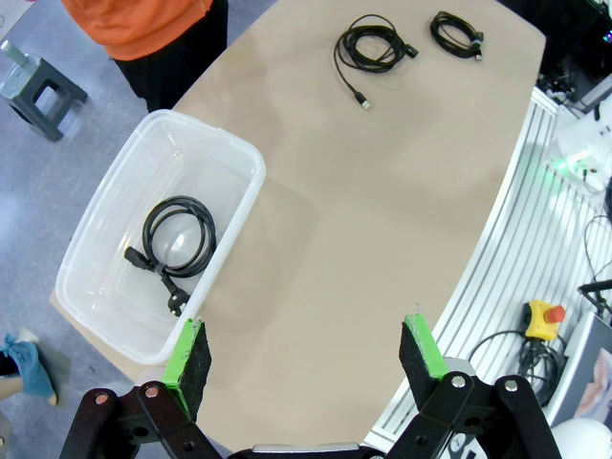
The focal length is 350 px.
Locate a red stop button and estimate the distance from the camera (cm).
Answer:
(542, 316), 61.6 cm
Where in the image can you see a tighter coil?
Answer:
(456, 32)
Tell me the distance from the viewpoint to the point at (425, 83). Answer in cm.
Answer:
61.7
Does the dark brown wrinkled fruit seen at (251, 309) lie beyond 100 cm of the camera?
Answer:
Dark brown wrinkled fruit not visible.
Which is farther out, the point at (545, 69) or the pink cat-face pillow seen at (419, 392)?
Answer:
Not found.
